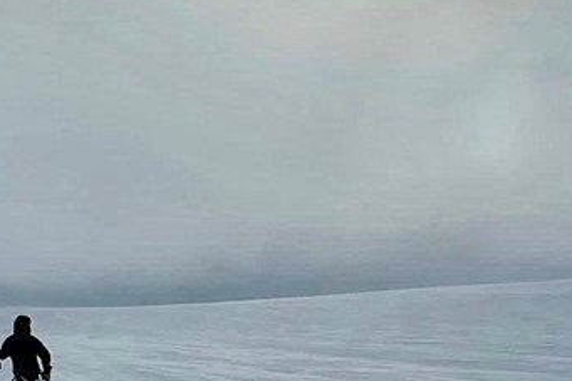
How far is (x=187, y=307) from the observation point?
6345 cm

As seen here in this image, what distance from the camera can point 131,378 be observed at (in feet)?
67.2

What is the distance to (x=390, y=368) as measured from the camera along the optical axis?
2226cm

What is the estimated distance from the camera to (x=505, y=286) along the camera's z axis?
54.2m

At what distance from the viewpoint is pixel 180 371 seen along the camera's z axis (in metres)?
22.1

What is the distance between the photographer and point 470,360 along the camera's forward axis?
23.8m

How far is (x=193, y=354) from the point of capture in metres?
27.2

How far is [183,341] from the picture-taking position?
3324 cm
